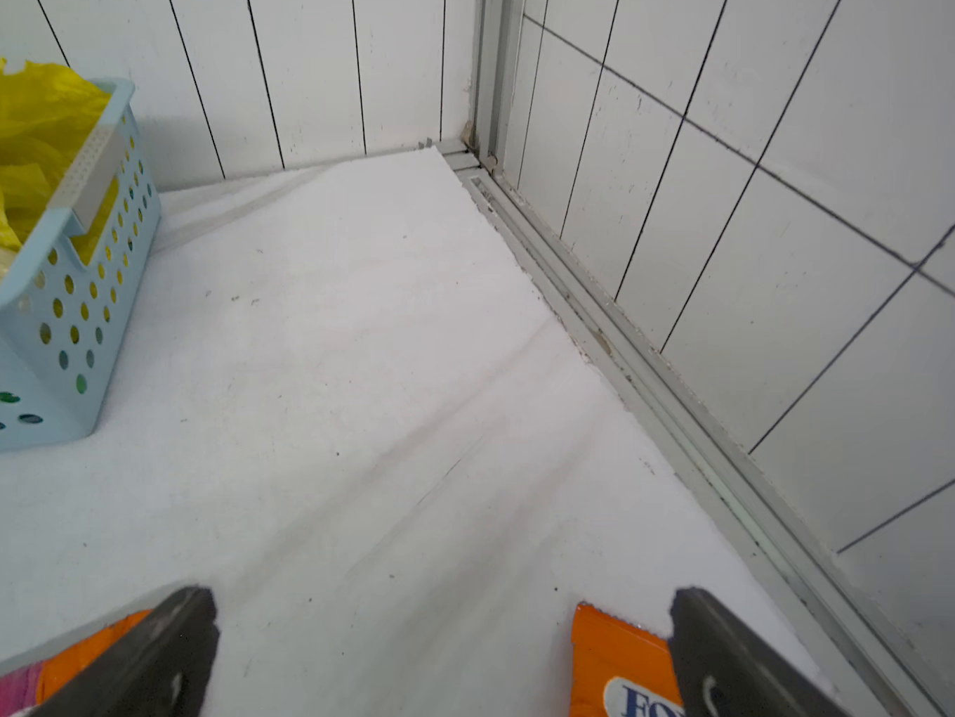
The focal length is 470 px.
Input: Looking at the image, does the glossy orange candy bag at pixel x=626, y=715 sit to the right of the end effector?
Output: yes
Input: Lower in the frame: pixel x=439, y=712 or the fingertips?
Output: pixel x=439, y=712
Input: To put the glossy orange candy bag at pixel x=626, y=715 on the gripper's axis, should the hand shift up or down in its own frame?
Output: down
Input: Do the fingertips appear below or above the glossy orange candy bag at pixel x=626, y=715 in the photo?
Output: above
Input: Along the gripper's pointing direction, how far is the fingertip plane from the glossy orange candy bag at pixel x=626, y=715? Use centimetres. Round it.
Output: 2 centimetres
